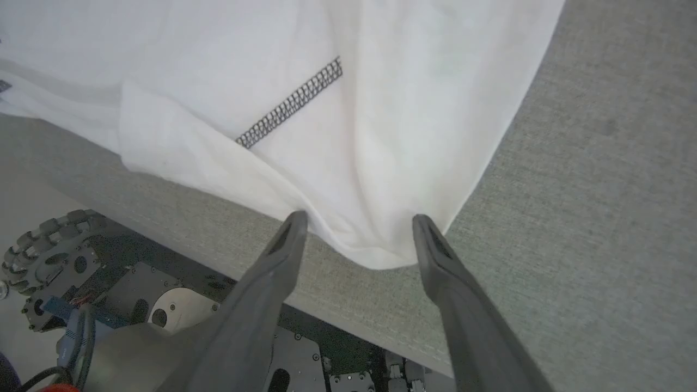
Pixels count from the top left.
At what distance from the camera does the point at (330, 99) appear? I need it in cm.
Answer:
11.7 centimetres from the camera.
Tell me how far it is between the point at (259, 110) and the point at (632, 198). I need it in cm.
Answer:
16.3 centimetres or so.
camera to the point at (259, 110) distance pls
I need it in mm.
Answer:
Estimated at 123 millimetres.
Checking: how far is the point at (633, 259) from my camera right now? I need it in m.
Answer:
0.105 metres or so.
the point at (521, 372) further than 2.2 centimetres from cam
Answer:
yes
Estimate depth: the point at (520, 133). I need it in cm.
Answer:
That's 11.1 centimetres.
